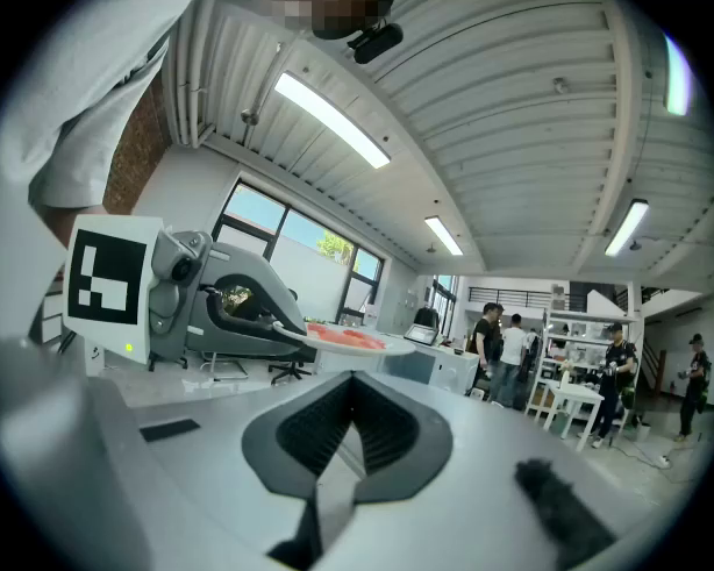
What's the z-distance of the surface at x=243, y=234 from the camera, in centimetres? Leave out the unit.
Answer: 237.5
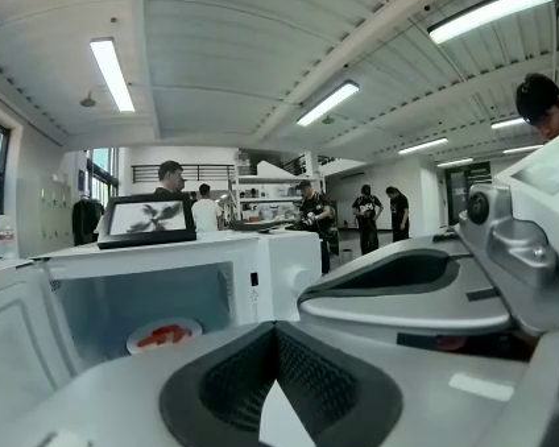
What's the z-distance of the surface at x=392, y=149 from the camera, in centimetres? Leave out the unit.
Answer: 445.1
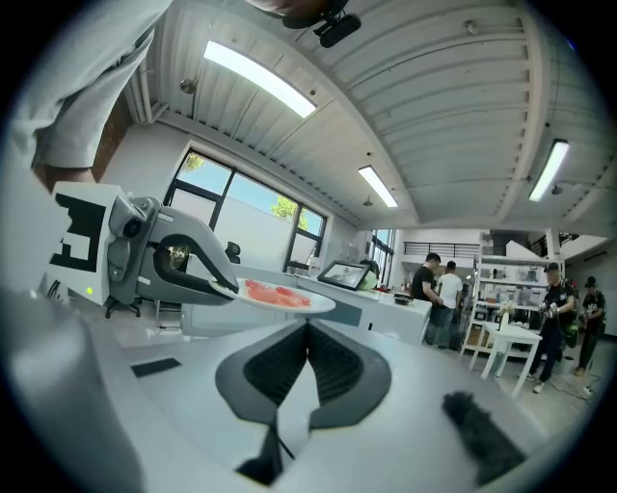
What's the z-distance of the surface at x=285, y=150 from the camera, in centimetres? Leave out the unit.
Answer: 215.3
